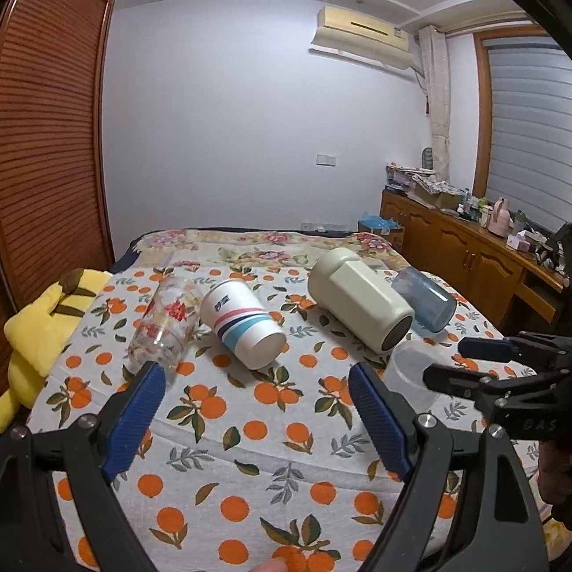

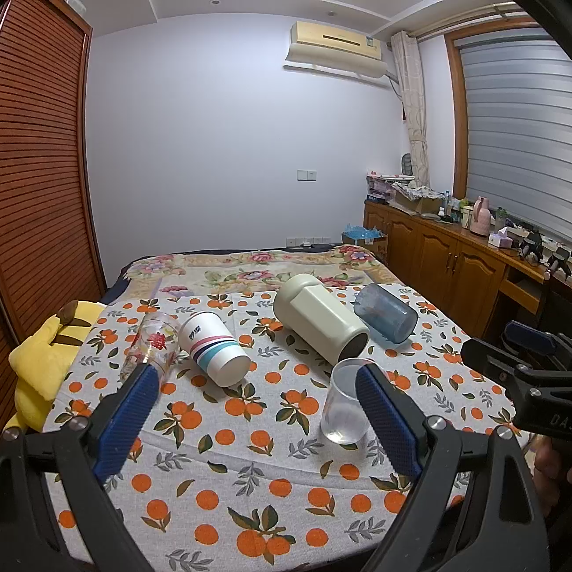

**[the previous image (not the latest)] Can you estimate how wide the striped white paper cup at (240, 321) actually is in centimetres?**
5.7 cm

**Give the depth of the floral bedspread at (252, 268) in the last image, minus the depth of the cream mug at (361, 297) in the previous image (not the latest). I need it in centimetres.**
105.3 cm

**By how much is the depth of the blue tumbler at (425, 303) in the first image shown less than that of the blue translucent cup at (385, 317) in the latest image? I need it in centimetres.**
5.1 cm

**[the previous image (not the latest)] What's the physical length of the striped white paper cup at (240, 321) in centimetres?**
10.1 cm

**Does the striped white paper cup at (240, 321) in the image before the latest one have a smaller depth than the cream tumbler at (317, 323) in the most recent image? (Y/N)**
Y

